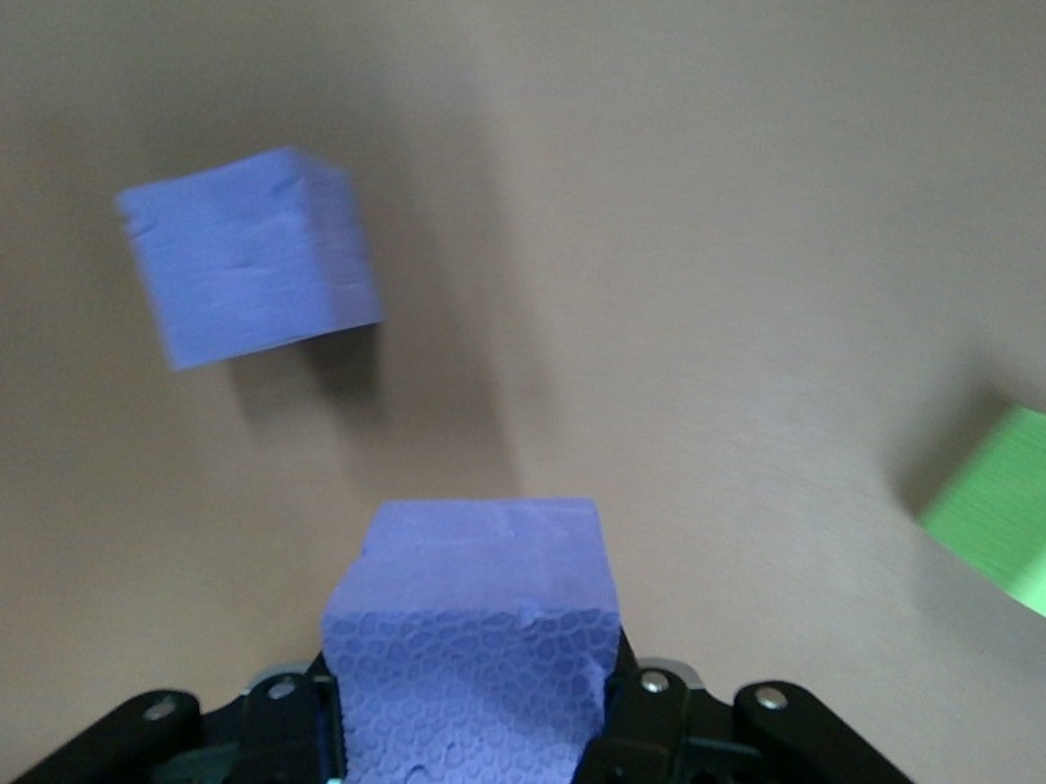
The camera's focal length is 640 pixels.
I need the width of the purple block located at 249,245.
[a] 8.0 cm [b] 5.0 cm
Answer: [a] 8.0 cm
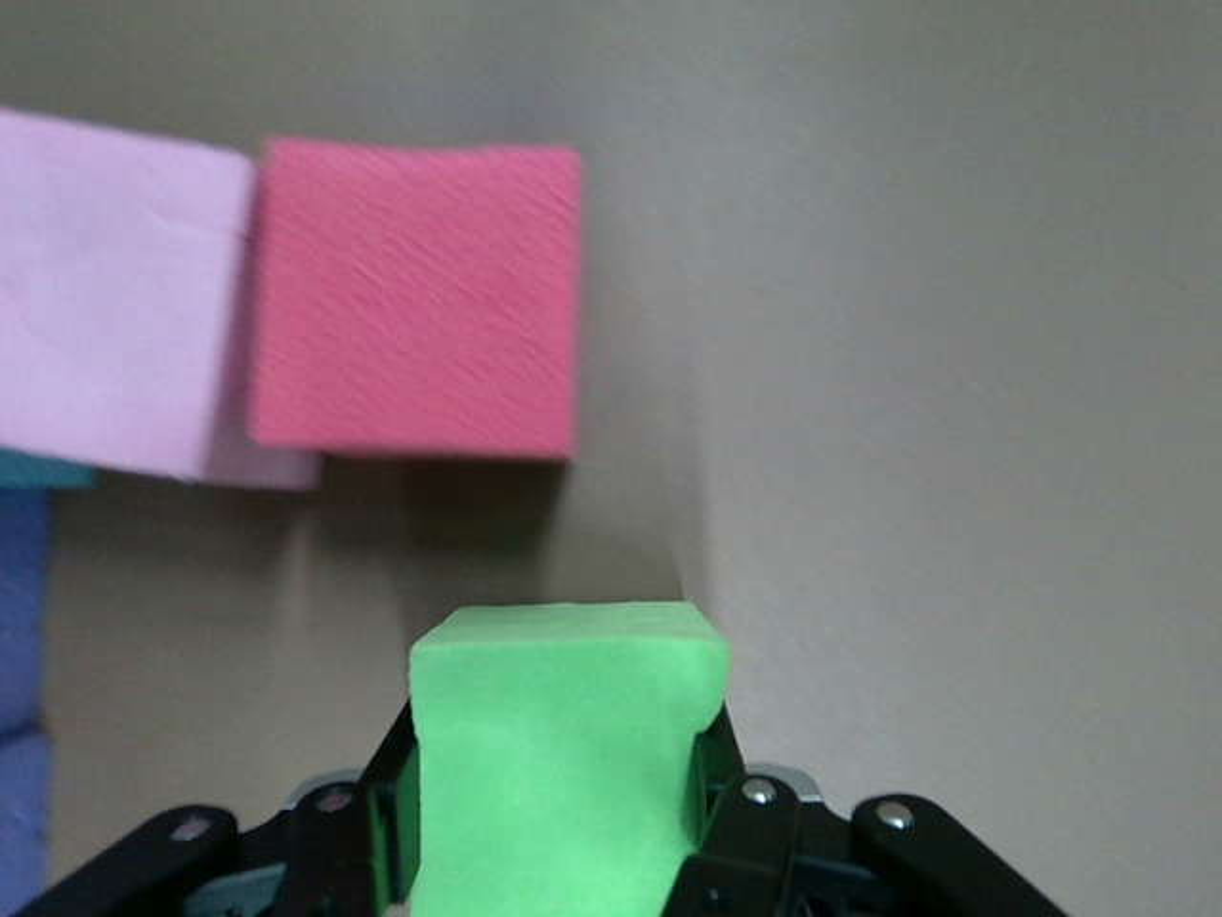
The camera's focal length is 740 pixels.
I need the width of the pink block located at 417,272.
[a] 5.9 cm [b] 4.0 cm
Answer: [a] 5.9 cm
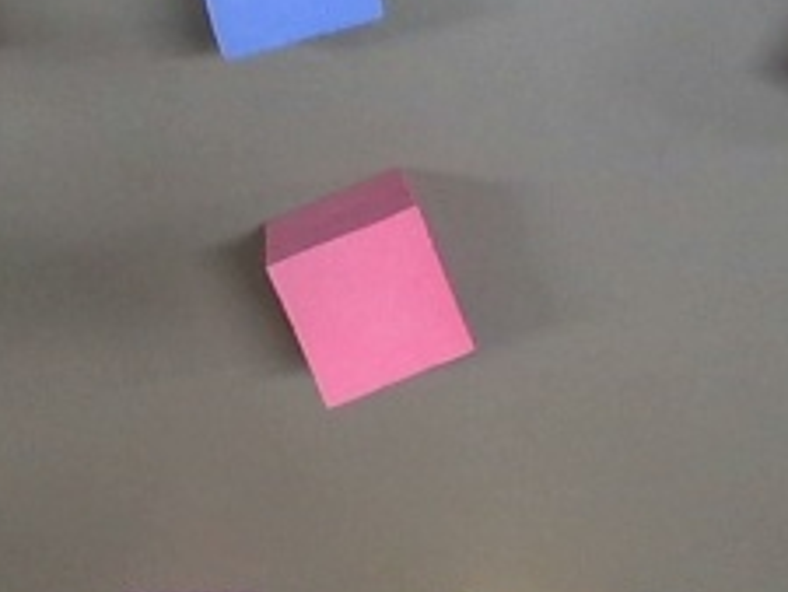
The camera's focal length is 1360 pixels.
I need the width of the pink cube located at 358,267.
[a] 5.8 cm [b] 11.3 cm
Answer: [a] 5.8 cm
